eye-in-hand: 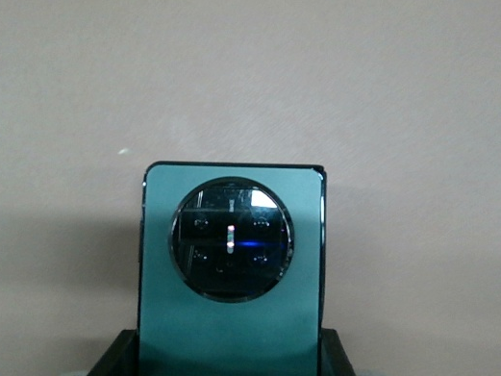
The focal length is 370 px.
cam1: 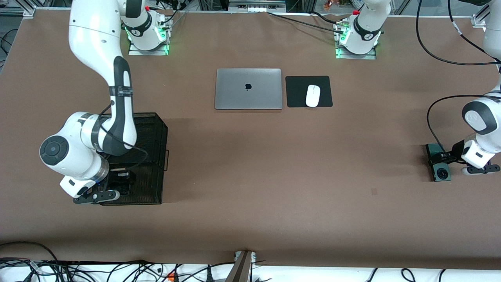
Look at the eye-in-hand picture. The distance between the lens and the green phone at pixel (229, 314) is 133 mm.
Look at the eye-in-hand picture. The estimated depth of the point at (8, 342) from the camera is 167 mm.
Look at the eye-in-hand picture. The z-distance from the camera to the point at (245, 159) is 178 mm.
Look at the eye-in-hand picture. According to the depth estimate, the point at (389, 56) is 184 mm from the camera.
